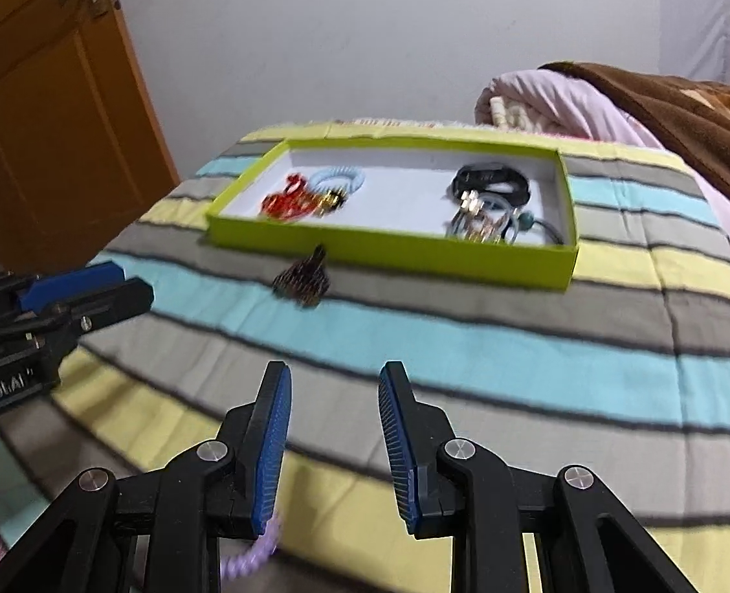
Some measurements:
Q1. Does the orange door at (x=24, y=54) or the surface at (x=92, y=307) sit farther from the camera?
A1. I think the orange door at (x=24, y=54).

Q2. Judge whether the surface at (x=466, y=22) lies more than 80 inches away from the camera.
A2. No

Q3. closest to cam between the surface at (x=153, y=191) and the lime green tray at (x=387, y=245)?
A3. The lime green tray at (x=387, y=245) is closer to the camera.

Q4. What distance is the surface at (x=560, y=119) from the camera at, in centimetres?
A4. Depth: 54.5 centimetres.

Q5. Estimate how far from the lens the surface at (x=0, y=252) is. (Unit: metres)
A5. Looks like 1.180 metres.

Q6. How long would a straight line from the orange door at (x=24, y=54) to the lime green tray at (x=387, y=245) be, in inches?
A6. Estimated: 48.5 inches.

